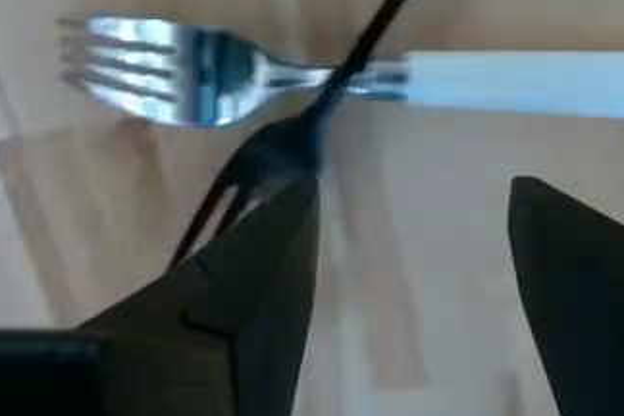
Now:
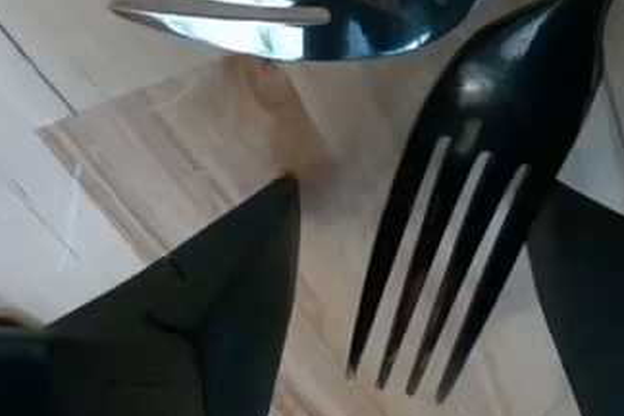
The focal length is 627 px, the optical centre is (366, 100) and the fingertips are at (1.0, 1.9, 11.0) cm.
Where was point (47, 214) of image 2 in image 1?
out of view
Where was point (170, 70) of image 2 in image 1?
[87, 120]
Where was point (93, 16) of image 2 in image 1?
[51, 79]
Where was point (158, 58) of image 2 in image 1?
[82, 111]
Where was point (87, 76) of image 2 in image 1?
[36, 113]
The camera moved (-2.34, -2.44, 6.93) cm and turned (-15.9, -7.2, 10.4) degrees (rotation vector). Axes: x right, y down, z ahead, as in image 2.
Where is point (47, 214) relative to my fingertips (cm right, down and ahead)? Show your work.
In image 1: out of view, so can't triangulate
Estimated depth: about 11.1 cm
Right of the camera = (x - centre x) * depth / focal length = (47 - 366) * 11.1 / 627 = -5.6 cm
Down from the camera = (y - centre y) * depth / focal length = (214 - 100) * 11.1 / 627 = 2.0 cm
Offset = (right, down, depth) - fingertips = (-5.6, 2.0, 11.1) - (1.0, 1.9, 11.0) = (-6.6, 0.1, 0.1) cm
If I closed now, would that point be between the fingertips? no
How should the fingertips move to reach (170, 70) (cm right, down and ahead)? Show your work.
In image 1: (87, 120)
Lens distortion: small
Corrected for the turn = (87, 120) rotated by (15.9, 7.2, -10.4) degrees = (165, -11)
Disparity in y = -11 - 70 = -81 px
Pixels from centre = -11 - 100 = -111 px
Depth = (focal length * move down - pixels from centre * move ahead) / disparity = (627 * (-2.44) - (-111) * 6.93) / (-81) = (-1529.88 - (-769.23)) / (-81) = -760.65 / (-81) = 9.4 cm
Right of the camera = (x - centre x) * depth / focal length = (170 - 366) * 9.4 / 627 = -2.9 cm
Down from the camera = (y - centre y) * depth / focal length = (70 - 100) * 9.4 / 627 = -0.4 cm
Offset = (right, down, depth) - fingertips = (-2.9, -0.4, 9.4) - (1.0, 1.9, 11.0) = (-3.9, -2.3, -1.6) cm
If I closed now, would that point be between the fingertips? no
